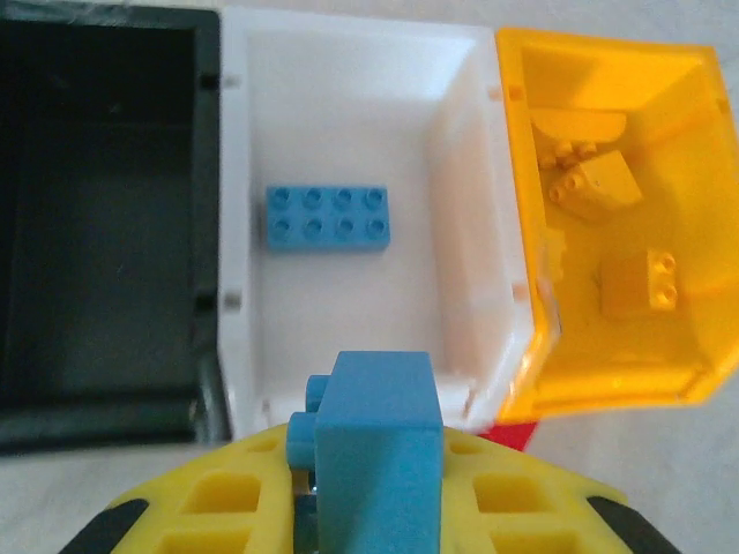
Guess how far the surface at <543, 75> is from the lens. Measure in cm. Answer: 22.6 cm.
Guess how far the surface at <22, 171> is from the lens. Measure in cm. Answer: 23.3 cm.
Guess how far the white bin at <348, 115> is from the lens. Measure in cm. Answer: 25.4 cm.
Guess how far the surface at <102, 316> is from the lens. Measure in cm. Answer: 22.8 cm.
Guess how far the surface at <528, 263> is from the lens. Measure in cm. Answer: 18.4 cm.
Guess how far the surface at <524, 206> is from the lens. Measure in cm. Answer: 18.8 cm.
